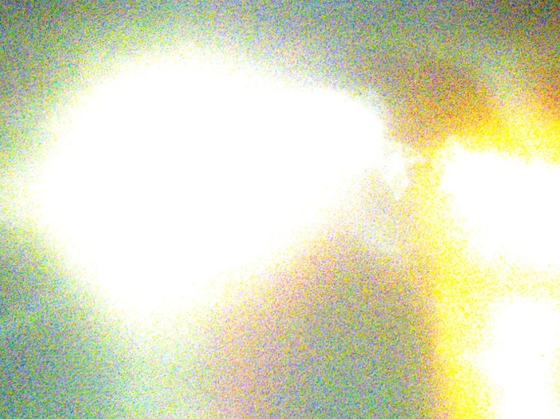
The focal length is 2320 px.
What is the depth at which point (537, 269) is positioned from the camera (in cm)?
2485

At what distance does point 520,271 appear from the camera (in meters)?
24.9

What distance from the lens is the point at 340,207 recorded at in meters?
48.5

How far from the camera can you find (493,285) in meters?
25.0

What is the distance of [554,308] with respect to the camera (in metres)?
24.8

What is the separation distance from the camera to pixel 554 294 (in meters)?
24.8

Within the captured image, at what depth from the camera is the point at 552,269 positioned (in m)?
24.8

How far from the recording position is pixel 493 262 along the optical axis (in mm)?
24760

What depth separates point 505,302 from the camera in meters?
24.8
